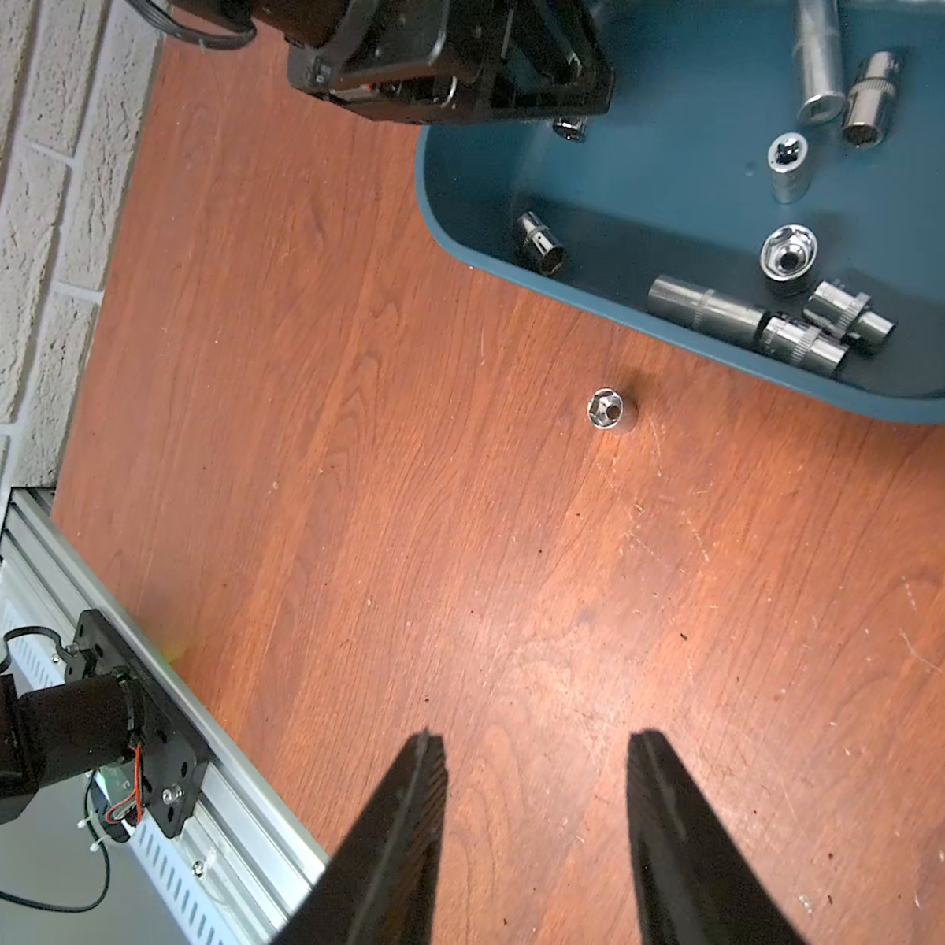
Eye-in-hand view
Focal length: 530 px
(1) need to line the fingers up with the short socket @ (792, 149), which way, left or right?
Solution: right
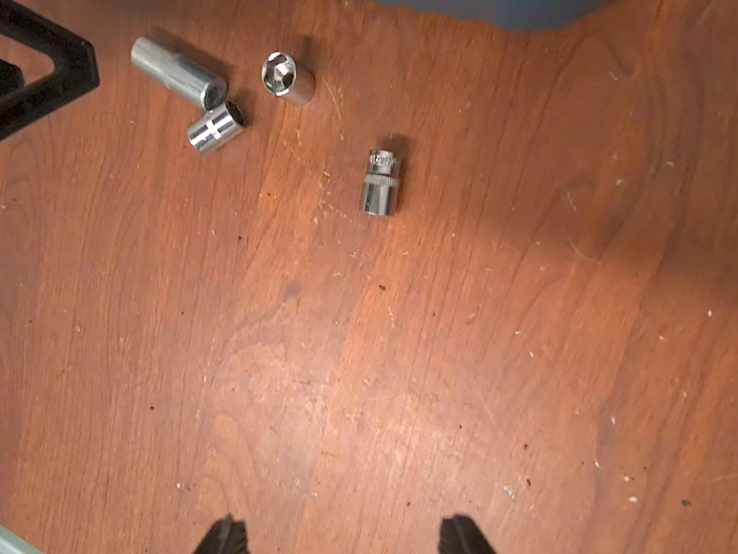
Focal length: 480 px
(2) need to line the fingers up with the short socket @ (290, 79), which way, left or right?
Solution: left
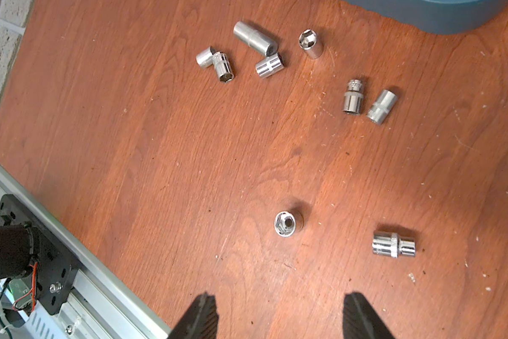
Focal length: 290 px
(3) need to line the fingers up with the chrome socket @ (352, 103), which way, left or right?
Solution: right
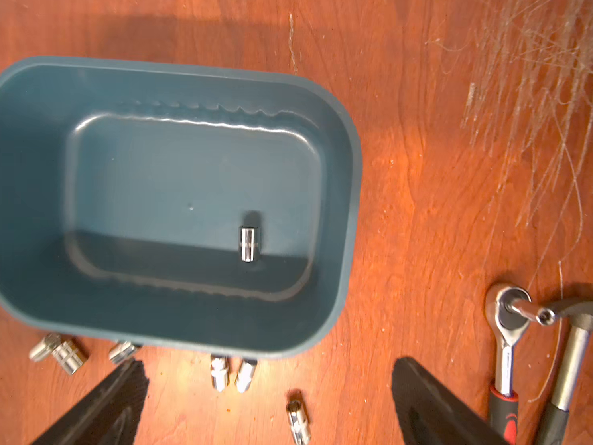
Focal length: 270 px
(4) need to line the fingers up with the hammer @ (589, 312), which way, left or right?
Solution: right
